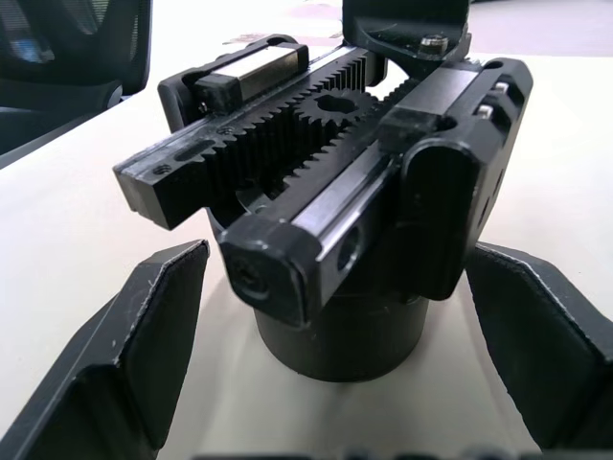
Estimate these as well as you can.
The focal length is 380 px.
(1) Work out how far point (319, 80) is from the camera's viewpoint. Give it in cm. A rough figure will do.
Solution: 8
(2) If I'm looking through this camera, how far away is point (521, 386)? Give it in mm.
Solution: 72
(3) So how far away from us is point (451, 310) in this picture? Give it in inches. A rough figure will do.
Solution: 4
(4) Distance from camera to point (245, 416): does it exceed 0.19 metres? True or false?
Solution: False
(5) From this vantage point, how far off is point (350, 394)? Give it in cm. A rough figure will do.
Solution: 9
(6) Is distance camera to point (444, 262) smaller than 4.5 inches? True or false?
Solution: True
